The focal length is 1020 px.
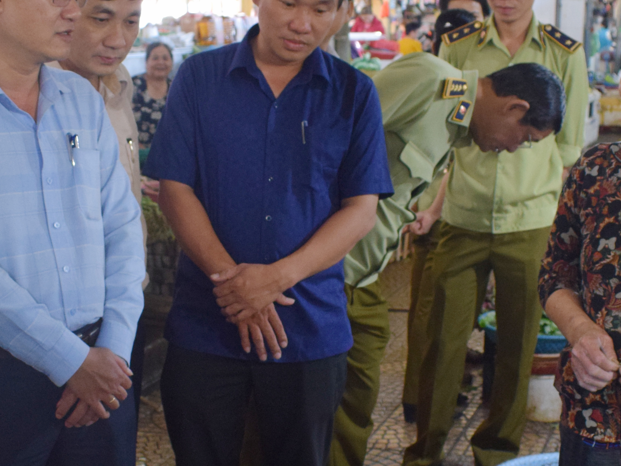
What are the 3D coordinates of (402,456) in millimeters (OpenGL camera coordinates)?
(401, -977, -4392)

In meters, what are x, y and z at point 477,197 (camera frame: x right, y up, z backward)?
(0.64, 0.13, -3.97)

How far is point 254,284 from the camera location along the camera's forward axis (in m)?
2.58

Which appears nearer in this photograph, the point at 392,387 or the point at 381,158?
the point at 381,158

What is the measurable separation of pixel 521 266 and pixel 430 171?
879mm

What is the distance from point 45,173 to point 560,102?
1977mm

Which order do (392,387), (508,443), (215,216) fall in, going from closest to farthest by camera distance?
1. (215,216)
2. (508,443)
3. (392,387)

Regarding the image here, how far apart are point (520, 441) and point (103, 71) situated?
248 cm

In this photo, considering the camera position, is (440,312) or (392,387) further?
(392,387)

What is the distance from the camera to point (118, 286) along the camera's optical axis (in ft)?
7.94

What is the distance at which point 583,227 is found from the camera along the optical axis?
2376 mm

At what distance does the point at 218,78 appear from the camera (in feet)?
9.04

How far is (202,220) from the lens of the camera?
8.81 feet

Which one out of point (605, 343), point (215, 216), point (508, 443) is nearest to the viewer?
point (605, 343)

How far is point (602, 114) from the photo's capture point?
634 inches

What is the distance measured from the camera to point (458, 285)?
4028 mm

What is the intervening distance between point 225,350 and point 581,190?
991 mm

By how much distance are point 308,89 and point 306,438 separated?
93 cm

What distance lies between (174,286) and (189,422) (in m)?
1.32

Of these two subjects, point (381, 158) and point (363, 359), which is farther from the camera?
point (363, 359)

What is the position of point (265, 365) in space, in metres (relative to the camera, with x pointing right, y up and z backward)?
(-0.12, -0.35, -2.70)

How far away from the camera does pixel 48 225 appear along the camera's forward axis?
224 cm

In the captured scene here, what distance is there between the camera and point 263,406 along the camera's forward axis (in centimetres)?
274
